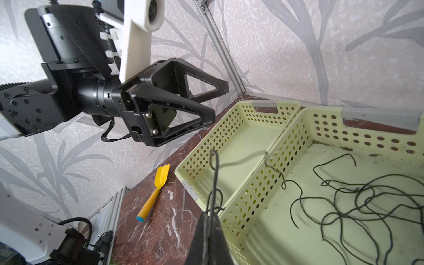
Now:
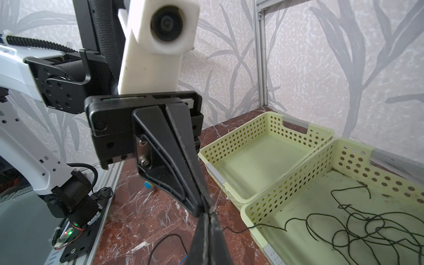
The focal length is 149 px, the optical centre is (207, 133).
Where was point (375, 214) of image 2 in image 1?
[363, 184]
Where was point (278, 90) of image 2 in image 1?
[248, 73]
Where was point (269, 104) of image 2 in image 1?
[247, 90]
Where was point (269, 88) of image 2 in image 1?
[241, 75]
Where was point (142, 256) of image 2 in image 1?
out of view
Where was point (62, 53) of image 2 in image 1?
moved
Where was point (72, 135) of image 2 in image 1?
[67, 190]
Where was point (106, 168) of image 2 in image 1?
moved
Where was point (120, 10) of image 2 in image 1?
moved
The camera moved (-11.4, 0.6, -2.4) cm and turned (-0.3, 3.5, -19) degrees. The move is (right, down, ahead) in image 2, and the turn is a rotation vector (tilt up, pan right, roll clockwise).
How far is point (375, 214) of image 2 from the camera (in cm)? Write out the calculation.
Match in image 1: (363, 184)
Lens distortion: small, but non-square pixels can throw off triangulation
Estimated depth ≈ 27.3 cm
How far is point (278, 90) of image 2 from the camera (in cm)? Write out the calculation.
Match in image 1: (248, 73)
Lens distortion: small, but non-square pixels can throw off triangulation
Estimated depth ≈ 66.6 cm
